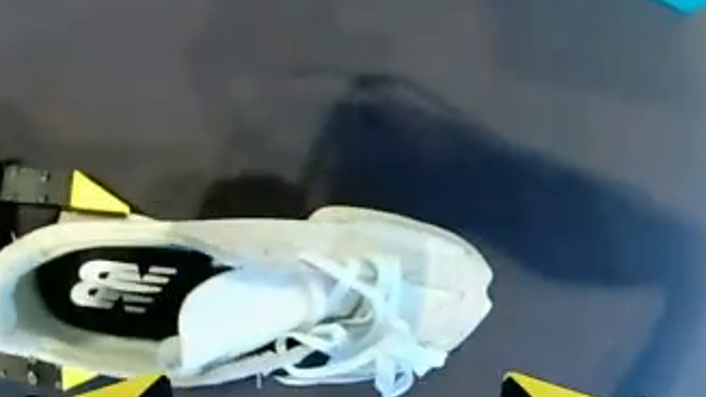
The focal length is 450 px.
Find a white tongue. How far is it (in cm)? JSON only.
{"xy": [245, 309], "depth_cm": 18.2}
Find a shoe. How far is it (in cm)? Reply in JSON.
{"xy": [348, 294], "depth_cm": 21.1}
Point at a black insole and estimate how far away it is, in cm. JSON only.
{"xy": [115, 290], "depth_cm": 22.9}
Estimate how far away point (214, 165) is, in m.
0.283
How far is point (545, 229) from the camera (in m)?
0.354
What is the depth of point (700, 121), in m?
0.434
